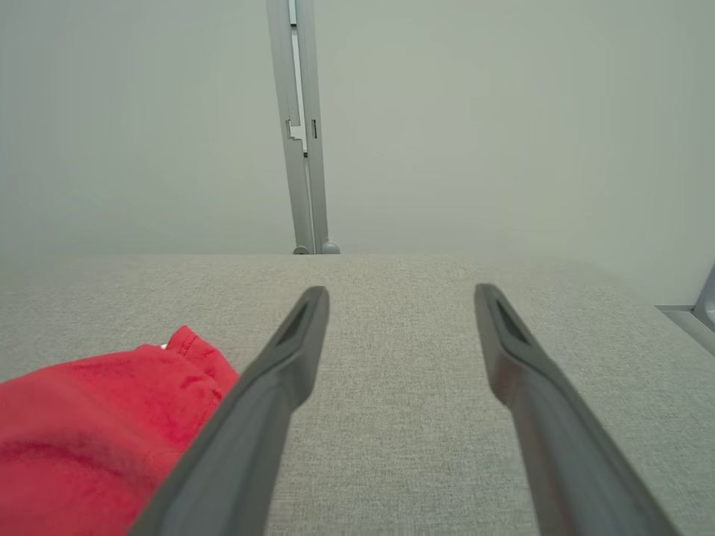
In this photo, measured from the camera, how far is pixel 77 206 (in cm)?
81.4

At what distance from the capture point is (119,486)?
7.23 inches

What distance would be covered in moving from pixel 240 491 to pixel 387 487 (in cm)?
18.1

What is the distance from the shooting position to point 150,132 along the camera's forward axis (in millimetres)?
739

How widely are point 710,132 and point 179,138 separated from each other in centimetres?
107.4

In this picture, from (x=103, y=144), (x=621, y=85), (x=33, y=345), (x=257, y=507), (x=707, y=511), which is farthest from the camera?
(x=103, y=144)

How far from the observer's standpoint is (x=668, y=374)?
0.283 metres

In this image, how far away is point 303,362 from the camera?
8.6 centimetres

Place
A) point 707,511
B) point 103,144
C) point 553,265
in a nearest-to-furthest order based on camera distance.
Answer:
1. point 707,511
2. point 553,265
3. point 103,144

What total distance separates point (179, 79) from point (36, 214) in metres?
0.455

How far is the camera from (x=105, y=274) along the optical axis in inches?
17.68

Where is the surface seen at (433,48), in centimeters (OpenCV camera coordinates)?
(13.9, -40.0, 65.2)

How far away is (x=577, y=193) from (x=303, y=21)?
640 mm

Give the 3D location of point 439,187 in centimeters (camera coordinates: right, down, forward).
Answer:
(17.4, -17.2, 76.9)

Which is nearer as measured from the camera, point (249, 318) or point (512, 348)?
point (512, 348)

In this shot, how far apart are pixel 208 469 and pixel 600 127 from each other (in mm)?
865

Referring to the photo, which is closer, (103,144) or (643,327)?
(643,327)

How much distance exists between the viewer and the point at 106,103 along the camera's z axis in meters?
0.715

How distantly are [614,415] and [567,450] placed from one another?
25.4 cm

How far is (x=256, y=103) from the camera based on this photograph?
707mm

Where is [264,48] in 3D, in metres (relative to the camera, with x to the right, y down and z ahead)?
(-0.166, -0.394, 0.664)

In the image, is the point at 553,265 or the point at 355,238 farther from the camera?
the point at 355,238

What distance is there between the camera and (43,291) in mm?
415
